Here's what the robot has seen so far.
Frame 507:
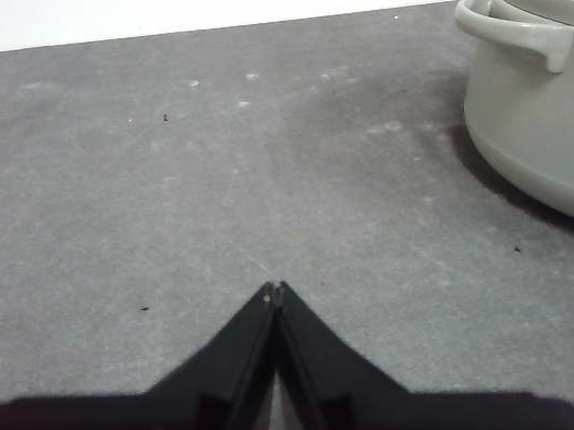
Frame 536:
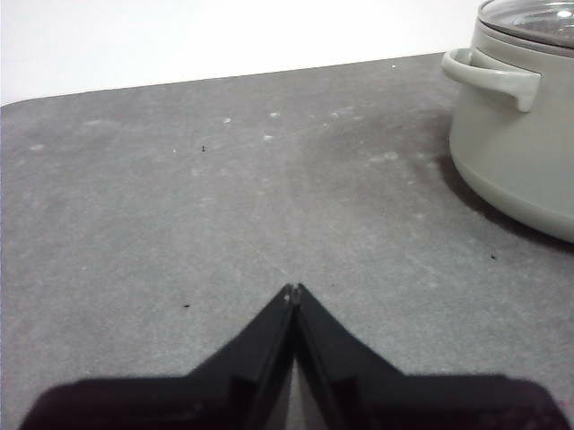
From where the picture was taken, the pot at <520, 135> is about 0.27 m away.
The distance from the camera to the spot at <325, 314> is 0.11 m.
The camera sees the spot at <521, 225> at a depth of 0.32 m.
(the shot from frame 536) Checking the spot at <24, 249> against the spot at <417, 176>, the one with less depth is the spot at <24, 249>.
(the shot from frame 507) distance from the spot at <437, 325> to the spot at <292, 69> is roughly 0.38 m
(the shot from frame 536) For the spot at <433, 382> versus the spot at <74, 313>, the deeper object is the spot at <74, 313>.
